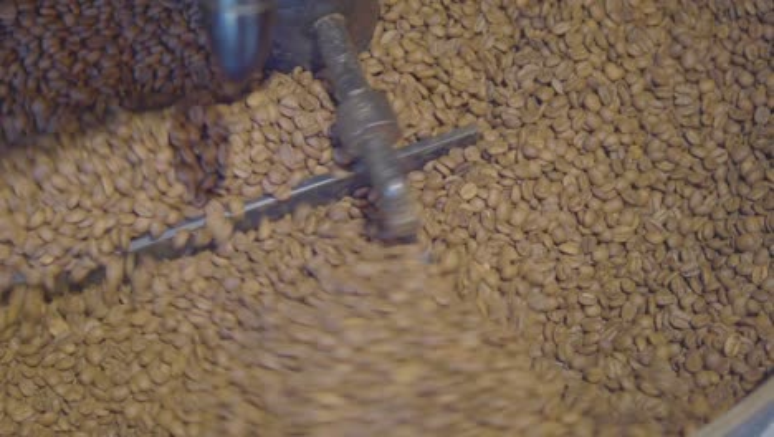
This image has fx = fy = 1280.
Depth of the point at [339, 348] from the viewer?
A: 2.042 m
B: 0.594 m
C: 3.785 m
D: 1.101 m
B
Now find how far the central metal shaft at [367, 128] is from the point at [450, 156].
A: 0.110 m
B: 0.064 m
A
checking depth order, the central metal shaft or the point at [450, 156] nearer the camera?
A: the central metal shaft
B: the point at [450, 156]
A
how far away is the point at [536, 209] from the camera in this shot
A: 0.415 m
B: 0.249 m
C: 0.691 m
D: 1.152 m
C
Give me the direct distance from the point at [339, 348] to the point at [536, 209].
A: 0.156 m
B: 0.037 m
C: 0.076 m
A
